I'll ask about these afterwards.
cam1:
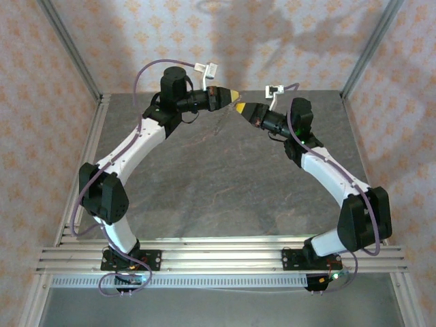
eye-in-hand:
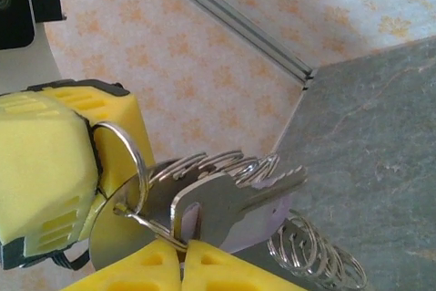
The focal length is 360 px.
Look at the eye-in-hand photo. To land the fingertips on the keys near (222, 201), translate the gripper 1.0 centimetres right, 0.9 centimetres up and 1.3 centimetres forward.
